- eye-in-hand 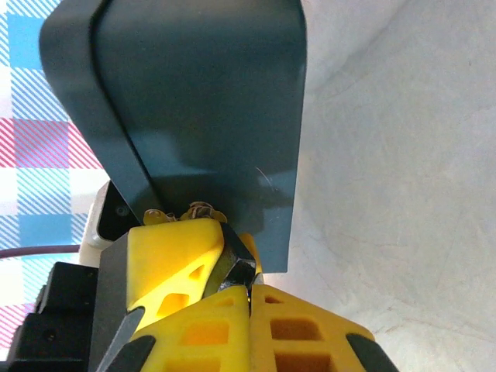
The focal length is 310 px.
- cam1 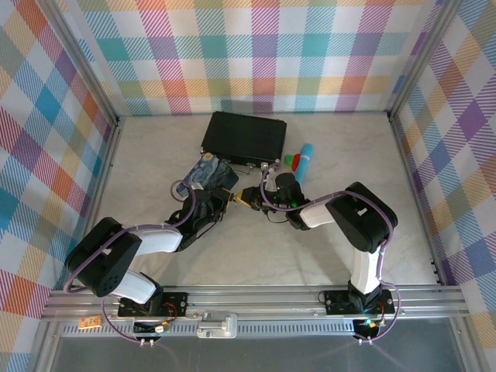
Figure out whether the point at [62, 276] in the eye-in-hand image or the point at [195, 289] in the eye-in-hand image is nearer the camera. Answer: Out of the point at [195, 289] in the eye-in-hand image and the point at [62, 276] in the eye-in-hand image, closest to the camera is the point at [195, 289] in the eye-in-hand image.
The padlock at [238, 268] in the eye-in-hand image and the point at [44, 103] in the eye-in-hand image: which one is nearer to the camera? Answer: Between the point at [44, 103] in the eye-in-hand image and the padlock at [238, 268] in the eye-in-hand image, the nearer to the camera turns out to be the padlock at [238, 268] in the eye-in-hand image.
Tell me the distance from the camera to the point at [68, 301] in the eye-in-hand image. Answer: By my estimate, the point at [68, 301] in the eye-in-hand image is 14.0 centimeters from the camera.
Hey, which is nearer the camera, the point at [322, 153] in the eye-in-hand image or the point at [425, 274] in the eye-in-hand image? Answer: Of the point at [425, 274] in the eye-in-hand image and the point at [322, 153] in the eye-in-hand image, the one nearer the lens is the point at [425, 274] in the eye-in-hand image.
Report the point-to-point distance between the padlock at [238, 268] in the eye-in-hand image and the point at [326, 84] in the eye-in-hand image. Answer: The actual distance between the padlock at [238, 268] in the eye-in-hand image and the point at [326, 84] in the eye-in-hand image is close to 15.0 centimeters.
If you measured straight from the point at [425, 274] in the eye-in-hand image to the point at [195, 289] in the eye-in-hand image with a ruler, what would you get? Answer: As the crow flies, the point at [425, 274] in the eye-in-hand image to the point at [195, 289] in the eye-in-hand image is 9.9 centimeters.
